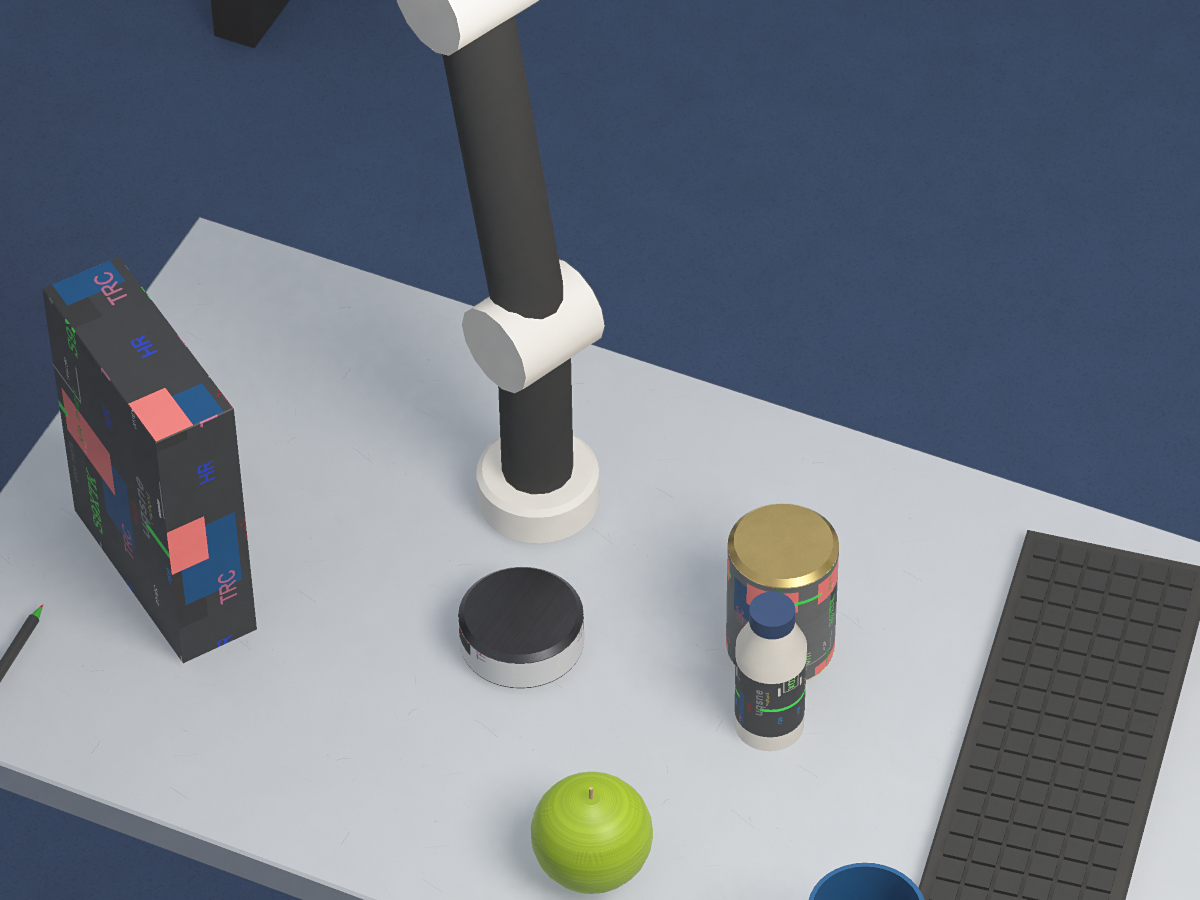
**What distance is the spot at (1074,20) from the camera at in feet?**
14.6

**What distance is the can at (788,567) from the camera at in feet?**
9.8

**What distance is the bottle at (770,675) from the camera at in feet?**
9.7

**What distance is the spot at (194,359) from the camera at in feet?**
9.7

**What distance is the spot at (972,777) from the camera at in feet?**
9.8

